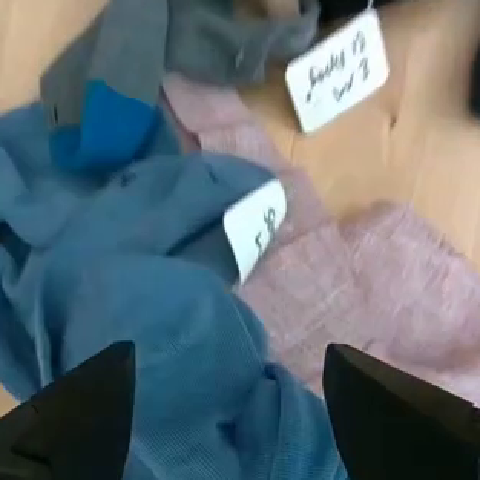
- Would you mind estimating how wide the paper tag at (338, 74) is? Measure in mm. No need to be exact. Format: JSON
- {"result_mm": 50}
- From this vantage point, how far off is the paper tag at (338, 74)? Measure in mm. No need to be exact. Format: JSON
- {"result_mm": 229}
